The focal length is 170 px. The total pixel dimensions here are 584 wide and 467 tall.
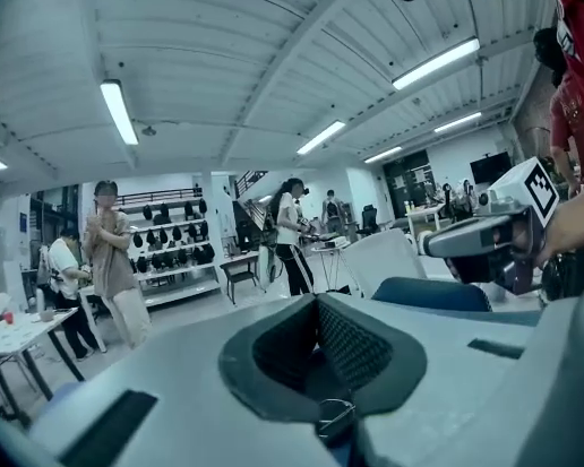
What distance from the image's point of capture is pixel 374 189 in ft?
14.806

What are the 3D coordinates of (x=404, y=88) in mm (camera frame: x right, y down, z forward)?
(1876, -2434, 1902)

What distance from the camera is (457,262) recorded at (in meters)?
0.135

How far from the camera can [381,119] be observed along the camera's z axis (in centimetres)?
286.0

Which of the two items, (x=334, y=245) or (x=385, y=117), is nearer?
(x=334, y=245)

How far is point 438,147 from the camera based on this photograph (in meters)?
3.484

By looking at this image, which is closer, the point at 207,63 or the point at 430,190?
the point at 207,63

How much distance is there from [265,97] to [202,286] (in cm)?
349.0

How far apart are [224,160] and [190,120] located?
4.661 ft

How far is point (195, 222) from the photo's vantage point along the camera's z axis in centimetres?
306.5

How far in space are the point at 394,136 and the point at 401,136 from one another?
194 mm

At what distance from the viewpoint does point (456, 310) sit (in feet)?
0.881

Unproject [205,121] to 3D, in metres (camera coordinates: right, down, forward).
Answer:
(-1.406, -1.693, 2.220)

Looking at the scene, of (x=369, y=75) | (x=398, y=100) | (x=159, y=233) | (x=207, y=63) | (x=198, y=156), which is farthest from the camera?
(x=198, y=156)

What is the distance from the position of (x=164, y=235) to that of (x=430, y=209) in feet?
15.696

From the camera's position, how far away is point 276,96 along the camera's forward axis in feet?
6.703

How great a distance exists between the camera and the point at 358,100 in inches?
89.48

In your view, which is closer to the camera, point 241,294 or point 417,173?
point 241,294

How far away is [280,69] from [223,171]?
274.8 cm

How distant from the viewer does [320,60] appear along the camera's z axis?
1.429 metres

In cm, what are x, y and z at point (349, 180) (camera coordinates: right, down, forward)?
(150.0, -139.3, 419.4)

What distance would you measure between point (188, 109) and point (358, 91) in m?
2.634

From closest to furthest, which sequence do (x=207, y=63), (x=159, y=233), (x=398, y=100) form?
1. (x=207, y=63)
2. (x=398, y=100)
3. (x=159, y=233)
